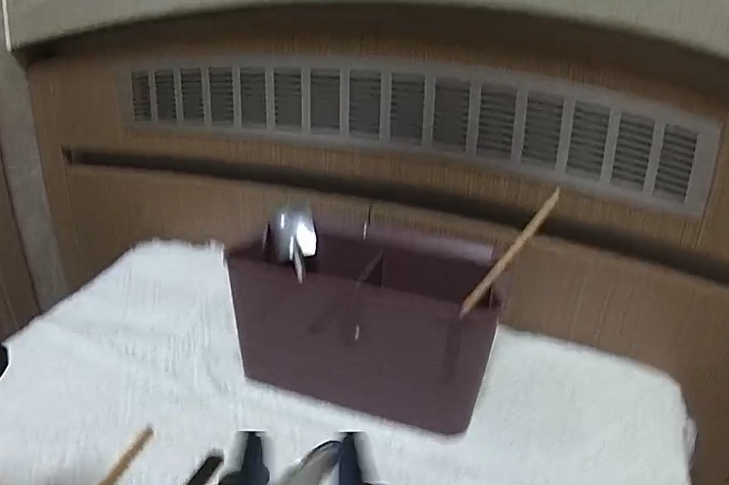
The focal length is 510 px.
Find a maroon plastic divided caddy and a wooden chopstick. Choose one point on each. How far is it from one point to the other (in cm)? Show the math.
Maroon plastic divided caddy: at (370, 336), depth ≈ 31.4 cm
Wooden chopstick: at (508, 258), depth ≈ 32.0 cm
Gap across the image ≈ 10.8 cm
Depth gap = 32.0 − 31.4 = 0.6 cm
Straight-line distance = √(gap across the image² + depth gap²) = √(10.8² + 0.6²) = 10.8 cm
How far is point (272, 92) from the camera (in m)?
0.437
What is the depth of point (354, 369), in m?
0.334
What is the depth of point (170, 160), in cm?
54.2
